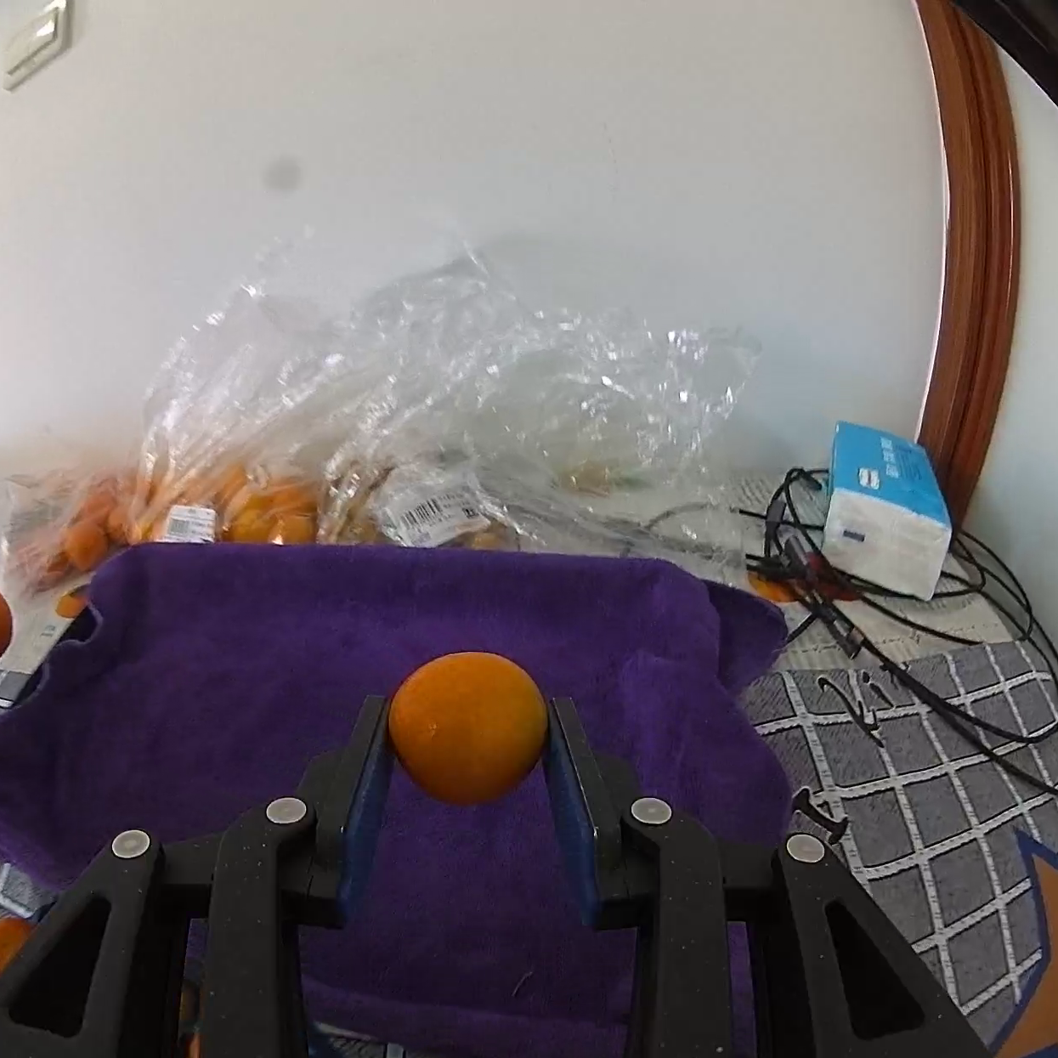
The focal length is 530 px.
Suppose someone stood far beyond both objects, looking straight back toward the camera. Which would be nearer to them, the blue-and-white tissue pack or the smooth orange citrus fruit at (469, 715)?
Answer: The blue-and-white tissue pack.
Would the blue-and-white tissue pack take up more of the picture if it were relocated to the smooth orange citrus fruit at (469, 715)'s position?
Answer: Yes.
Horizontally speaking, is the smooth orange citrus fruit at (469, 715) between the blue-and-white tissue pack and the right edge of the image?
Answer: No.
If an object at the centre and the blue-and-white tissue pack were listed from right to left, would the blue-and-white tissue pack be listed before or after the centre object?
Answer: Before.
